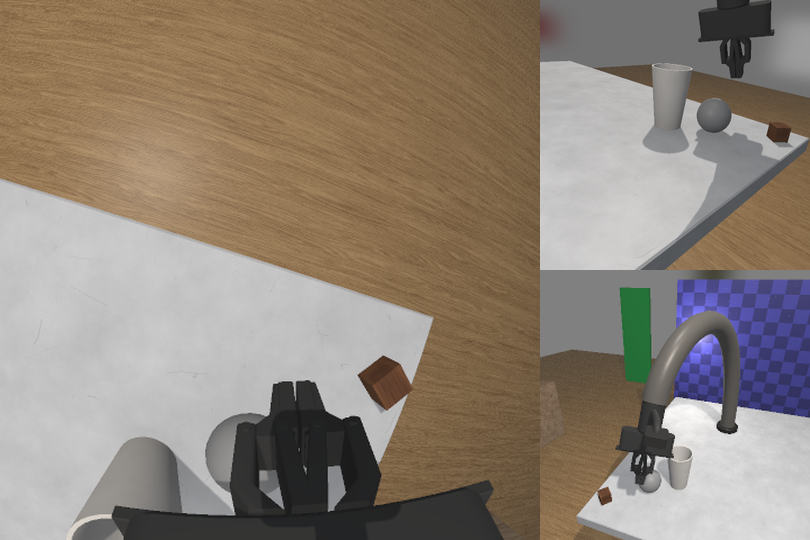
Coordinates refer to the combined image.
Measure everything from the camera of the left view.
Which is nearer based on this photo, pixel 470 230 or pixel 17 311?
pixel 17 311

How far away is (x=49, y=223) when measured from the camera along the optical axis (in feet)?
0.77

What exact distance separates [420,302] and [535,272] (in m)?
0.69

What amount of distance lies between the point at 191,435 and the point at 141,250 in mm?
151

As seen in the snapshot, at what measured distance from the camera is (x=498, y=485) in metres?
1.33

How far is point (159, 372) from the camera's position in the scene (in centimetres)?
25.3

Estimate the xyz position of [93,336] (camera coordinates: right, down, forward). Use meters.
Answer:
(-0.135, 0.050, 0.243)

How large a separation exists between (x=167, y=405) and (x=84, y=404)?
0.227 ft

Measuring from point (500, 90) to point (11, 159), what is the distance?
2007 millimetres

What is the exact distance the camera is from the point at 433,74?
1177 millimetres

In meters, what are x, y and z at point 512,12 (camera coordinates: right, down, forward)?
(1.371, -1.474, 1.292)

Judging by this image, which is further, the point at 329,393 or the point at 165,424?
the point at 329,393

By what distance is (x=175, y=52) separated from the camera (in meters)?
0.99

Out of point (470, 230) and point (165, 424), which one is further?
point (470, 230)

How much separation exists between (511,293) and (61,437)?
159.6 centimetres

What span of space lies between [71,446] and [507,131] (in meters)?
1.78

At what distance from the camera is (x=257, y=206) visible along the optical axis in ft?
3.48

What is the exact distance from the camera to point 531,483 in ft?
4.60

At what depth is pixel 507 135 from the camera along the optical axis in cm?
125.9

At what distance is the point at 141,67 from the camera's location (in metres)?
0.98

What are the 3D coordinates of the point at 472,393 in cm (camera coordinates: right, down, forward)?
(84.2, 51.5, 125.0)
